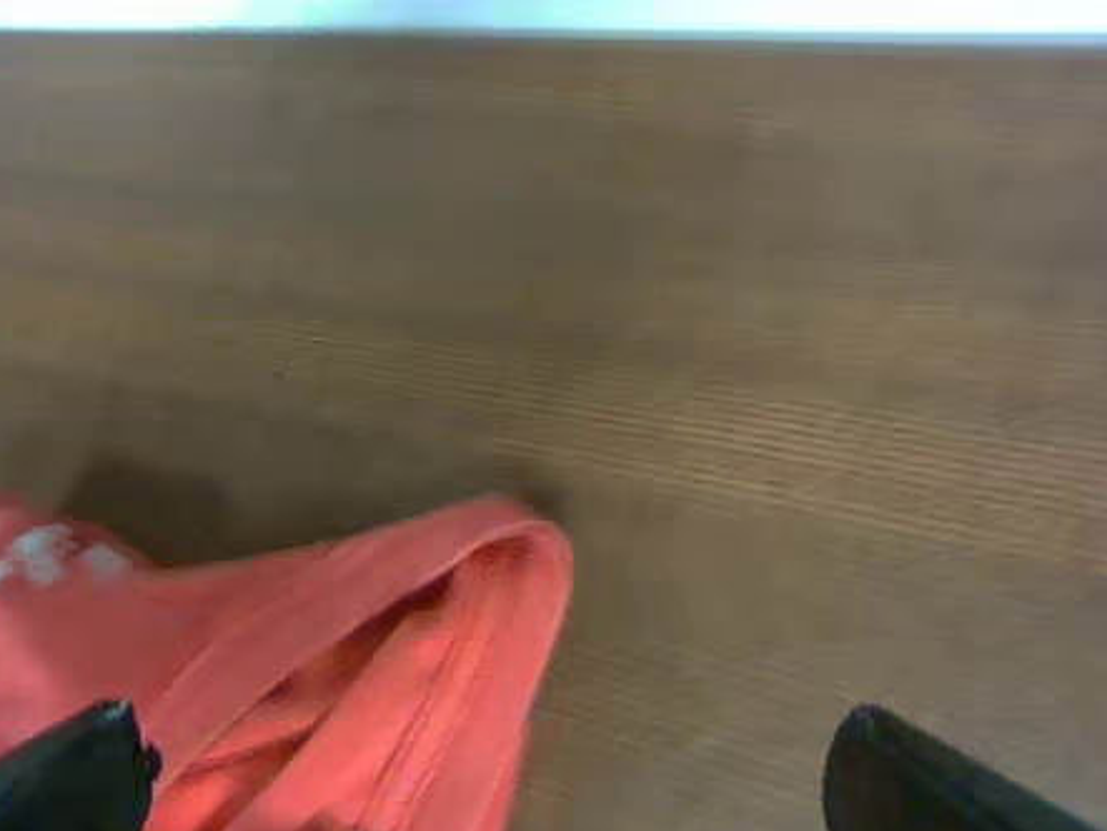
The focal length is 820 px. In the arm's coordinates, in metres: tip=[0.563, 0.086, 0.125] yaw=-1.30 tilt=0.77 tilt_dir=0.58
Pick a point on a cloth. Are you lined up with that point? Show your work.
Cloth: at (324, 667)
Where the gripper would land if lowered straight down: (624, 718)
Error right in the image ≈ -0.072 m
Error up in the image ≈ 0.012 m
Image right, in the arm's axes = (cos(yaw), sin(yaw)) = (cos(-1.30), sin(-1.30)) = (0.267, -0.964)
Image up, in the arm's axes = (-sin(yaw), cos(yaw)) = (0.964, 0.267)
Move = error right × image right + error up × image up = -0.072 × (0.267, -0.964) + 0.012 × (0.964, 0.267) = (-0.008, 0.073) m
Goal = tip + move = (0.563, 0.086) + (-0.008, 0.073) = (0.555, 0.159) m
Length of the move = √((-0.008)² + 0.073²) = 0.073 m
Lined up (within 0.02 m)? 0.073 ≥ 0.02, so no
